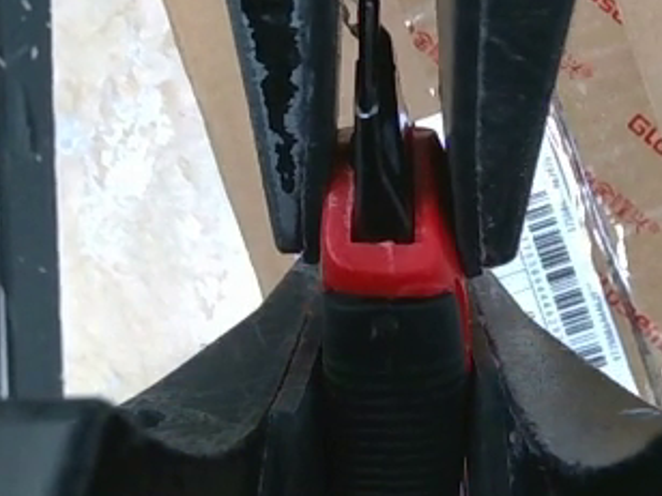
Operator: How much distance separates the camera from pixel (x=173, y=52), in mm? Number only.
Robot: 426
Operator: How far into the scene is pixel (x=430, y=20), counting from the camera, in mm? Number only.
Robot: 220
Operator: Give me the range from the camera to pixel (x=403, y=263). (Unit: mm) Number only.
Robot: 83
Operator: how much deeper in the frame is pixel (x=203, y=327) than pixel (x=304, y=194)
(Unit: mm) Number only.
Robot: 353
Operator: Estimate how far from the lens pixel (x=332, y=153) is. (Unit: mm) Number only.
Robot: 83
Operator: what depth is pixel (x=562, y=426) at
(Unit: mm) Number only.
Robot: 74
